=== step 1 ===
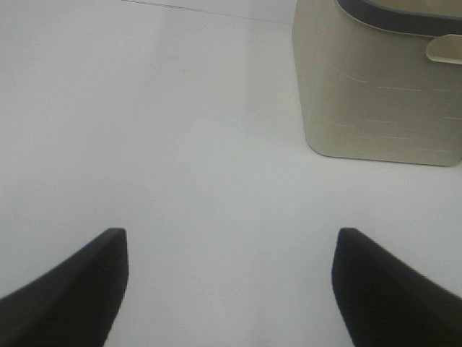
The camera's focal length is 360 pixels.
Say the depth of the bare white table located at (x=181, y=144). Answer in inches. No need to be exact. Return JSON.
{"result_in": 18}
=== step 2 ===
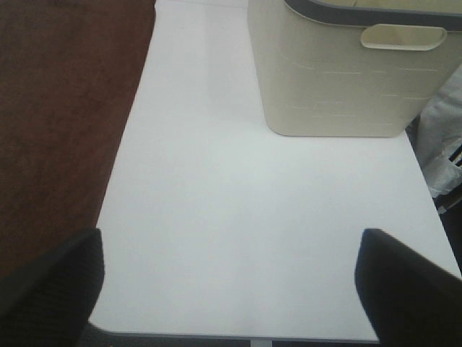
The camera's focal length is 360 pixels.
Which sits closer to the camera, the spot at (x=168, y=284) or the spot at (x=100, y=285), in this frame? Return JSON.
{"result": "spot at (x=100, y=285)"}
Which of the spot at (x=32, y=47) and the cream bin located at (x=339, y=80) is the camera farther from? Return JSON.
{"result": "spot at (x=32, y=47)"}
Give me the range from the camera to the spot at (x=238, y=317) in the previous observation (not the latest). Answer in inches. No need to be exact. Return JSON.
{"result_in": 13}
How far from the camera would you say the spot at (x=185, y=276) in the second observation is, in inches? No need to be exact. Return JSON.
{"result_in": 15}
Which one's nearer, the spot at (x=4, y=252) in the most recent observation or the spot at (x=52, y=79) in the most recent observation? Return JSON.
{"result": "spot at (x=4, y=252) in the most recent observation"}
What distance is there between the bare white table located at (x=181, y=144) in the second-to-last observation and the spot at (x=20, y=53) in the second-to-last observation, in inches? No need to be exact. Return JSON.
{"result_in": 12}
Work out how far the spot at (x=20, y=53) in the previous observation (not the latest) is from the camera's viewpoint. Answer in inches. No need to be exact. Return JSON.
{"result_in": 22}
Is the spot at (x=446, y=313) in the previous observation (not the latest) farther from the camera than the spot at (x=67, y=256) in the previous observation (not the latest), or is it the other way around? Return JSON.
{"result": "spot at (x=67, y=256) in the previous observation (not the latest)"}
